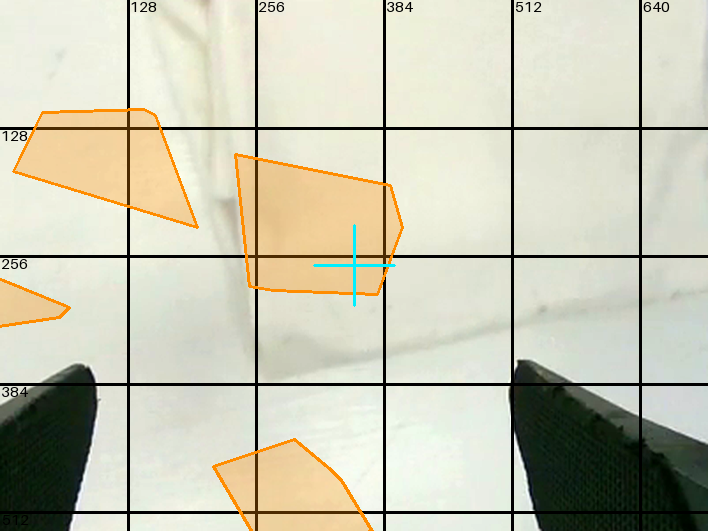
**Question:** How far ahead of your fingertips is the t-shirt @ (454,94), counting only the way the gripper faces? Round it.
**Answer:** 21 cm

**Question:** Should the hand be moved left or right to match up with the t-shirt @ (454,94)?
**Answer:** Right

